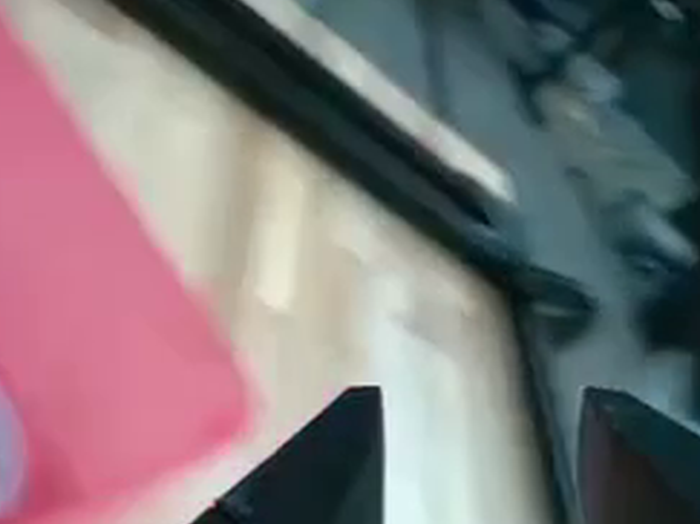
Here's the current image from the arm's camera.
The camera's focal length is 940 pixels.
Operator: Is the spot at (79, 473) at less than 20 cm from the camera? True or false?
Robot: False
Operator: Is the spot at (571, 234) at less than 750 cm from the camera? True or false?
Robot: True
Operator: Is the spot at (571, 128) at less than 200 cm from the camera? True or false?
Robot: False
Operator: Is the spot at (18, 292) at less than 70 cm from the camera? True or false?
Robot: True
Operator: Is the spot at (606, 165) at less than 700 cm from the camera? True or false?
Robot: True
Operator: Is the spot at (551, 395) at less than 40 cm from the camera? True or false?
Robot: False
